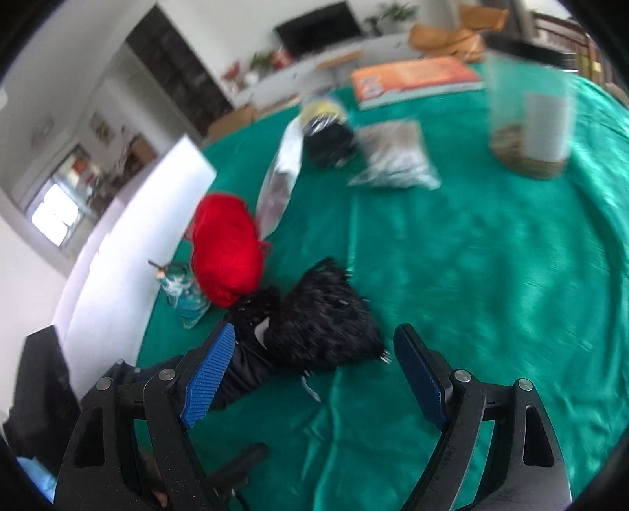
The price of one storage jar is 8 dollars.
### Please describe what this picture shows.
A two-jawed gripper is held over a table with a green covering, on which lie a black furry item, a red bundle, plastic packets, an orange-covered book and a clear container, with a living space in the background.

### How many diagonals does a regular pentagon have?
A regular pentagon has five diagonals.

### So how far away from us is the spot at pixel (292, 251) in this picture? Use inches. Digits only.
8.6

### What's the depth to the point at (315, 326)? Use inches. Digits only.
5.2

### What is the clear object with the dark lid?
It is a transparent container.

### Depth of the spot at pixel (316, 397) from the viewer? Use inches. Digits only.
5.4

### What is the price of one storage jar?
One storage jar costs 8 dollars.

